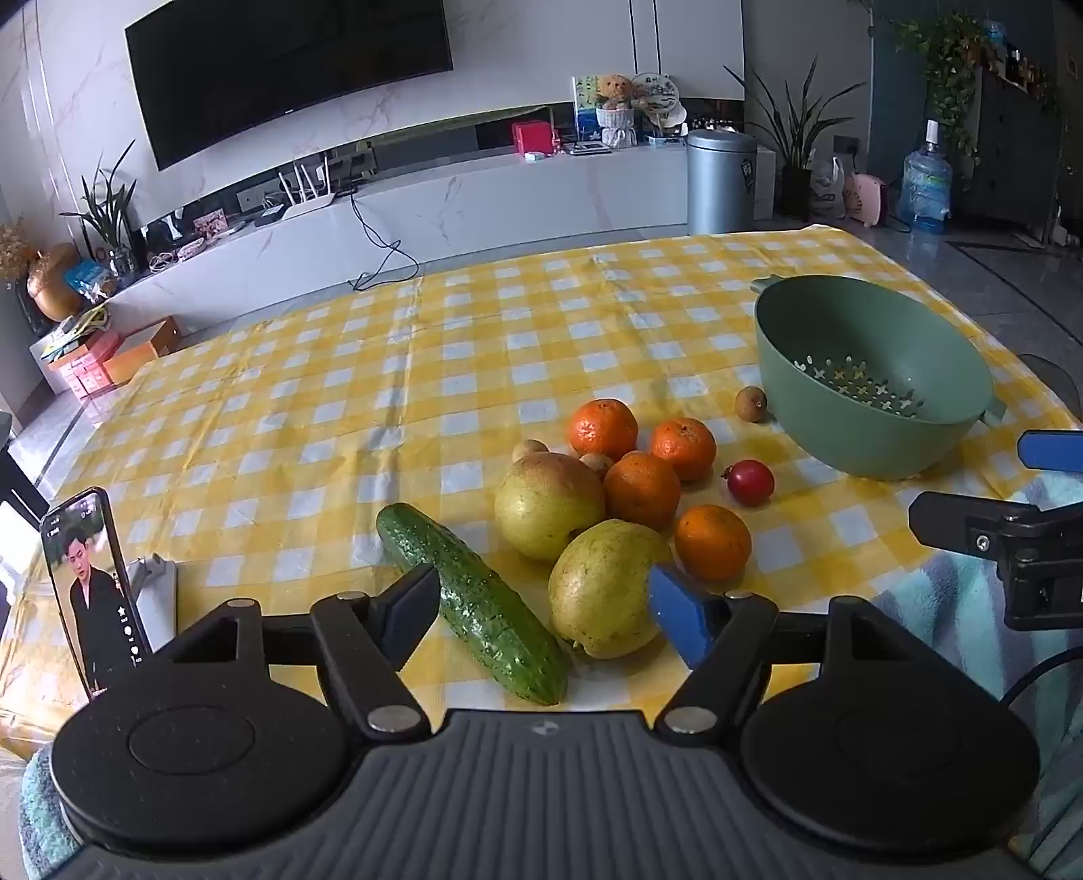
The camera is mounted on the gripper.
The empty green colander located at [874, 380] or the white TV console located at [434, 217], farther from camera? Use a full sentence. Given the empty green colander located at [874, 380] and the white TV console located at [434, 217], the farther one from the lens is the white TV console.
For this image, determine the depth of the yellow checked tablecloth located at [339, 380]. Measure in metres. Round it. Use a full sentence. The yellow checked tablecloth located at [339, 380] lies at roughly 0.47 metres from the camera.
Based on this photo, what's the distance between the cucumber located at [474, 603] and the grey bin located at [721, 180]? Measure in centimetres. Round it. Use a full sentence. The real-world distance between the cucumber located at [474, 603] and the grey bin located at [721, 180] is approximately 167 centimetres.
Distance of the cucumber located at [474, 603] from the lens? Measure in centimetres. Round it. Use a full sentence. The z-distance from the camera to the cucumber located at [474, 603] is 24 centimetres.
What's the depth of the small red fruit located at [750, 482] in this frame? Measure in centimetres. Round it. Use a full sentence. The distance from the camera to the small red fruit located at [750, 482] is 30 centimetres.
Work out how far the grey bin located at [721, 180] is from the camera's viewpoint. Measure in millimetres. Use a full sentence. Measured from the camera, the grey bin located at [721, 180] is 1440 millimetres away.
